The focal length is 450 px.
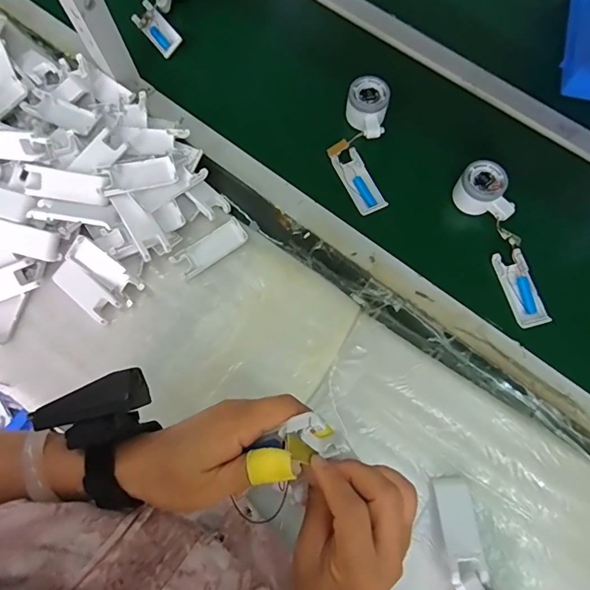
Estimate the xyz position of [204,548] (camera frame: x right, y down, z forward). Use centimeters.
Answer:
(-6.3, 17.6, 30.9)

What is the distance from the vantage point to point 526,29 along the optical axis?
750mm

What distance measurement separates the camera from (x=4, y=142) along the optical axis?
1.888ft

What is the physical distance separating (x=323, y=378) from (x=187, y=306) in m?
0.202

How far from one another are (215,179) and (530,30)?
1.943 feet

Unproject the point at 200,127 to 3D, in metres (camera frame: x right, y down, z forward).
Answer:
(-0.140, -0.249, 0.662)

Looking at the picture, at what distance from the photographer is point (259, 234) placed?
612 millimetres

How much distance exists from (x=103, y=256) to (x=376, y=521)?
0.463m

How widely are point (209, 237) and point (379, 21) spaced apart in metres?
0.488

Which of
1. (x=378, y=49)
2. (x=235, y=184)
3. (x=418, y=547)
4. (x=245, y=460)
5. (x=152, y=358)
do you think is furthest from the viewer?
(x=378, y=49)

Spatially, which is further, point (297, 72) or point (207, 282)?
point (297, 72)

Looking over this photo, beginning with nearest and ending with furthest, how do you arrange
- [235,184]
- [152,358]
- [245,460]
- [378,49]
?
[245,460] → [152,358] → [235,184] → [378,49]

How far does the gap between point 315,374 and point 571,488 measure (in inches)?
12.69

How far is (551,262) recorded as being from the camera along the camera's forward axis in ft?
2.269

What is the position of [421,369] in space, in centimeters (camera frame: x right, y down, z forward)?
(16.1, 9.5, 56.7)

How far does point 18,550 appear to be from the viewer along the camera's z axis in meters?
0.237

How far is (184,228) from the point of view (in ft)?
1.998

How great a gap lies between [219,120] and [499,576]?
732mm

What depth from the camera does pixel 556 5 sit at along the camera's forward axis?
2.473 feet

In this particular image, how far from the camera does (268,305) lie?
58.0 cm

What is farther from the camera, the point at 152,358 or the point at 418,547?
the point at 152,358

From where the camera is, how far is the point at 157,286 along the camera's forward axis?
1.958 feet

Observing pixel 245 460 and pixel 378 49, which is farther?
pixel 378 49
